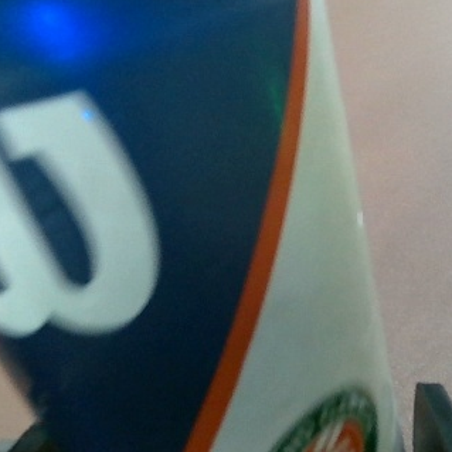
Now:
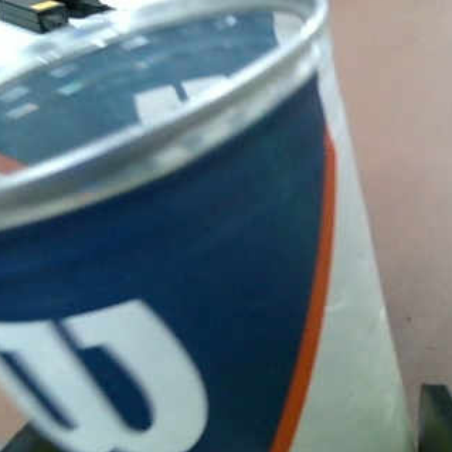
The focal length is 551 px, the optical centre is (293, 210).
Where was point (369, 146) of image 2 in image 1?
hidden
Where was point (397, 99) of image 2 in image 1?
[338, 69]
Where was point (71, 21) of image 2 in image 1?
hidden
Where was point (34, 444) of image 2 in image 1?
on the gripper
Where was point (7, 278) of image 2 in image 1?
on the gripper
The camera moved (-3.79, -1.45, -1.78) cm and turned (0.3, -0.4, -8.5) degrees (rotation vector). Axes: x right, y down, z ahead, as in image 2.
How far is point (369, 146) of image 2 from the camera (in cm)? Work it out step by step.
In image 1: hidden, so can't triangulate
Depth by eye ≈ 47.8 cm
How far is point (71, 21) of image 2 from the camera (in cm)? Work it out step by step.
In image 1: hidden, so can't triangulate
Depth by eye ≈ 74.2 cm
